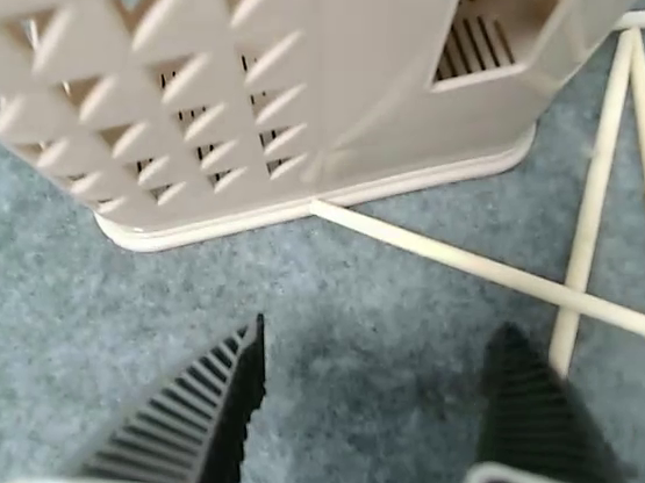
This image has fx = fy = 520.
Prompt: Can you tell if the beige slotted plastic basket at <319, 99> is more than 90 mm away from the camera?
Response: Yes

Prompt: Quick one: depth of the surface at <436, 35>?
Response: About 105 mm from the camera.

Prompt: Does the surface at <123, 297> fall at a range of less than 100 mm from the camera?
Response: No

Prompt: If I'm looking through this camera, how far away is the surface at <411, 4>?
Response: The surface at <411, 4> sits about 95 mm away.

